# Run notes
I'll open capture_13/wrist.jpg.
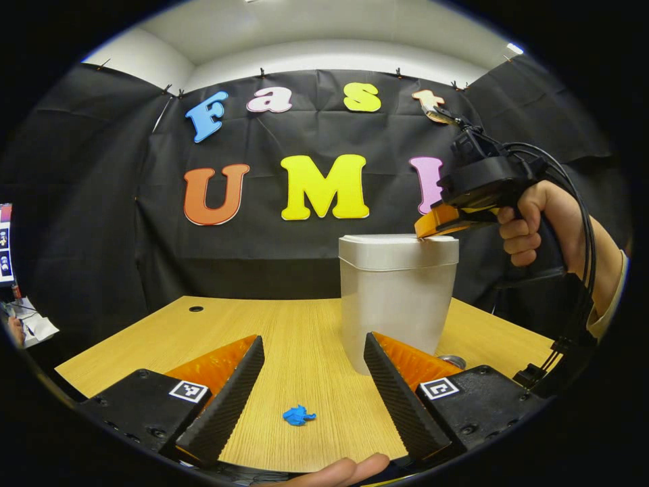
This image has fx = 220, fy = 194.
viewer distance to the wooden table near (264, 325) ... 525 millimeters.
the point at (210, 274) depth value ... 738 millimeters.
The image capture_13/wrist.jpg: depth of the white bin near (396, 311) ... 293 millimeters.
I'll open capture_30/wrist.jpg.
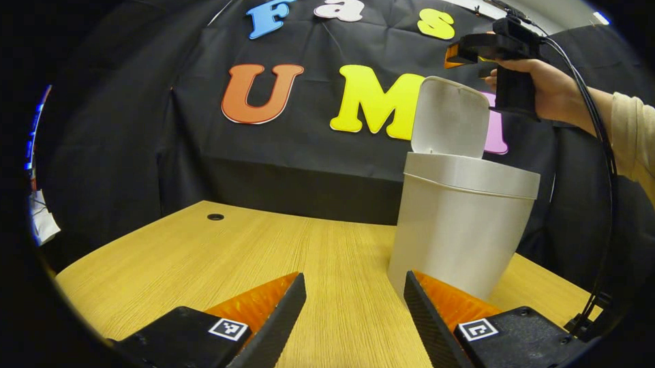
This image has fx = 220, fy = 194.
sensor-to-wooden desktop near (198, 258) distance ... 349 millimeters.
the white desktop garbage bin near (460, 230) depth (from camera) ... 218 millimeters.
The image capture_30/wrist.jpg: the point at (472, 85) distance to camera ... 634 millimeters.
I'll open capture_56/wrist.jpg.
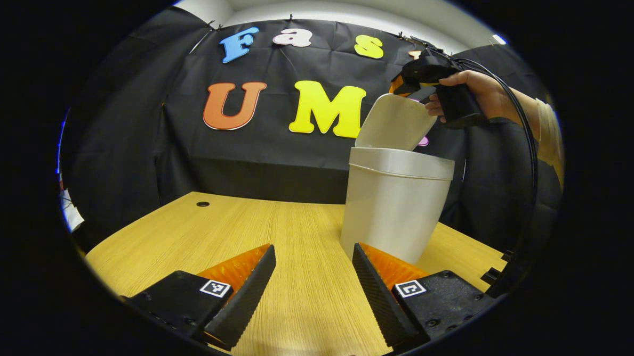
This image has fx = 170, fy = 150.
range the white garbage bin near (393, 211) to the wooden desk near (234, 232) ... 370 millimeters.
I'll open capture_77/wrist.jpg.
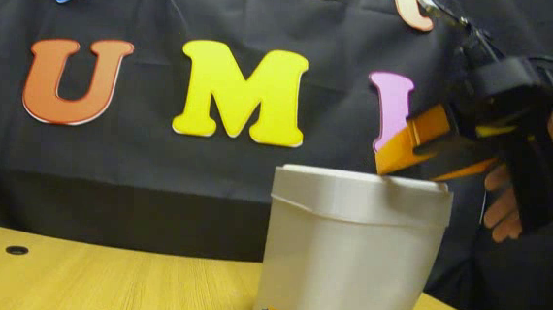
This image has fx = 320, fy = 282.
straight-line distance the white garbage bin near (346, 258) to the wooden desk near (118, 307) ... 331 millimeters.
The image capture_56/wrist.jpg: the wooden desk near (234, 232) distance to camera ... 378 millimeters.
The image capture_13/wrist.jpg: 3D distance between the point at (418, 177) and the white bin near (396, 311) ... 694 millimeters.
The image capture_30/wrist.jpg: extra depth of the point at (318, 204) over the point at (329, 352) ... 515 millimeters.
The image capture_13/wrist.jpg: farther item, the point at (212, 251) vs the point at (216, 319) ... The point at (212, 251).
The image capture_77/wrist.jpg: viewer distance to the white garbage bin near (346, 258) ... 273 millimeters.
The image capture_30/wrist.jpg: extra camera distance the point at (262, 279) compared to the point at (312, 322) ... 90 millimeters.
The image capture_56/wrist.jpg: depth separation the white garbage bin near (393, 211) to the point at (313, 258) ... 79 millimeters.
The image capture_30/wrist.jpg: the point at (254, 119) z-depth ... 700 millimeters.
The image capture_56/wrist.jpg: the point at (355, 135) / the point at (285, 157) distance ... 326 millimeters.
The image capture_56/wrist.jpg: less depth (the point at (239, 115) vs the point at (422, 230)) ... The point at (422, 230).
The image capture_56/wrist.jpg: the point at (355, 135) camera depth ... 718 millimeters.
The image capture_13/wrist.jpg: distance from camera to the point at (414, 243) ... 282 millimeters.
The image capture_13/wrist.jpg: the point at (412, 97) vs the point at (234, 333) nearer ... The point at (234, 333).
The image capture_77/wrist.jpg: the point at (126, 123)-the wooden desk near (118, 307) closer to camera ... The wooden desk near (118, 307).
